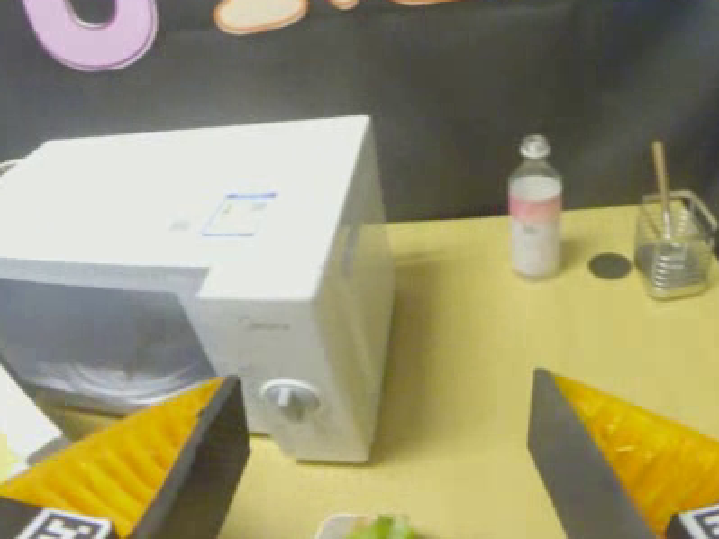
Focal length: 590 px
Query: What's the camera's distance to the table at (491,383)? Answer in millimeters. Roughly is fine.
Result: 564 mm.
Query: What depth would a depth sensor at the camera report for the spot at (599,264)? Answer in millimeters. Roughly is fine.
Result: 672 mm.
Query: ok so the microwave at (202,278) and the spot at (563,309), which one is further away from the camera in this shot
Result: The spot at (563,309).
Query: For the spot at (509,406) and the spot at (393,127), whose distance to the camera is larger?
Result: The spot at (393,127).
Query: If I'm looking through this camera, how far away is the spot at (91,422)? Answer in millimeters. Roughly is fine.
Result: 577 mm.
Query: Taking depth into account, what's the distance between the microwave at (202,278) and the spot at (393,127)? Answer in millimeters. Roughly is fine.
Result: 415 mm.
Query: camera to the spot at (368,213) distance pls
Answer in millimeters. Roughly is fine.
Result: 532 mm.
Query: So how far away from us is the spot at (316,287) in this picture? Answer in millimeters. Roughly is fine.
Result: 365 mm.
